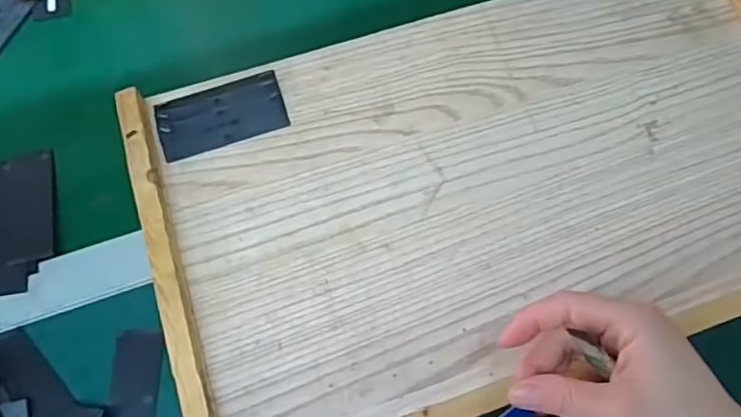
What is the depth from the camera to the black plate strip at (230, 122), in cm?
45.9
